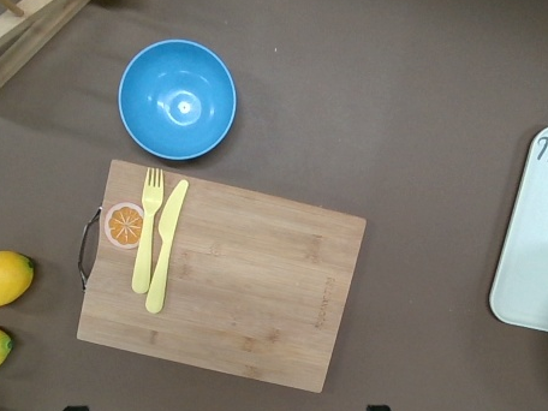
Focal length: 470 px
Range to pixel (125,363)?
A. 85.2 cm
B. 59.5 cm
B

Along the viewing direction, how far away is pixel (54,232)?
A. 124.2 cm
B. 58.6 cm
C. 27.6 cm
B

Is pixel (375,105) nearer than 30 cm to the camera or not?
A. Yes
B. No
B

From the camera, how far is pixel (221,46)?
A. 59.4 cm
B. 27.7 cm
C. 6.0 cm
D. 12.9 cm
A

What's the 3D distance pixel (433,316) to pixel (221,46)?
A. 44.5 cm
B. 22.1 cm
A

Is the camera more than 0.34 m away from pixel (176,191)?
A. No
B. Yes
B

